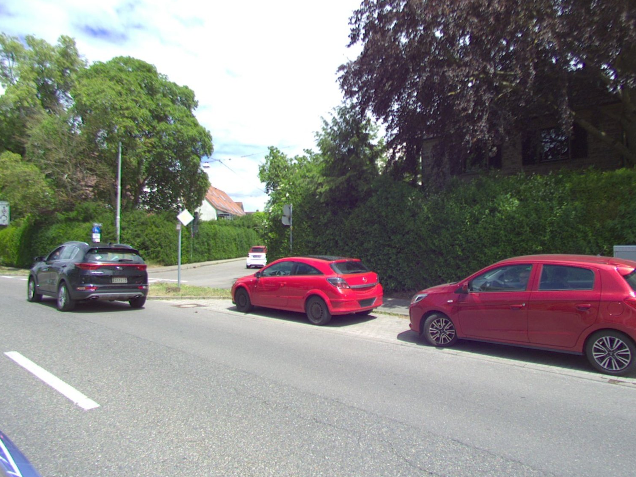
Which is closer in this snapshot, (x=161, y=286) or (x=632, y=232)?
(x=632, y=232)

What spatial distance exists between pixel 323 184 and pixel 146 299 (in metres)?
5.95

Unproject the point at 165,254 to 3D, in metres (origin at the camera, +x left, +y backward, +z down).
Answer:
(11.25, -31.97, 1.16)

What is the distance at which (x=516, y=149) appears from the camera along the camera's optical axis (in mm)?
18565

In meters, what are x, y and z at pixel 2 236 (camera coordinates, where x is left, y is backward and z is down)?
(27.64, -38.75, -0.19)

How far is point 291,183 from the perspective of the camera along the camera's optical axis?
16.5 metres

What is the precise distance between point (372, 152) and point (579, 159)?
30.4ft

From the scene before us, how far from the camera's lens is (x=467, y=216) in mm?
10948

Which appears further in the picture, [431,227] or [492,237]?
[431,227]

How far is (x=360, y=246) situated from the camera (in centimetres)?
1346

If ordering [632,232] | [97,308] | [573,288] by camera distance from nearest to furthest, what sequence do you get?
[573,288]
[632,232]
[97,308]

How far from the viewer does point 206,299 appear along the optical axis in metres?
13.3

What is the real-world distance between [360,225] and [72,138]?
28440 millimetres

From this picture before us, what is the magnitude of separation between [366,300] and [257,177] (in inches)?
386

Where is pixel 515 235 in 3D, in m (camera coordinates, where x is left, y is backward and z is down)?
(-4.87, -10.20, -0.07)

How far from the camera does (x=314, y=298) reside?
29.2ft

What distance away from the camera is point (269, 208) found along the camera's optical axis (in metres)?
17.1

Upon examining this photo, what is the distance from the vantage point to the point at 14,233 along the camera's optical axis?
1433 inches

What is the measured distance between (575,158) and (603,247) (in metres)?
9.69

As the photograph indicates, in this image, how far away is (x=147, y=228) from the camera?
31.3 m

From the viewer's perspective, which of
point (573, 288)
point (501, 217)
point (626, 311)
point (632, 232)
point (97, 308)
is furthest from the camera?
point (501, 217)

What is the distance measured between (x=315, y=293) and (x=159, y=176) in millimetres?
26692

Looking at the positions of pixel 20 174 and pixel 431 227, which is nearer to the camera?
pixel 431 227
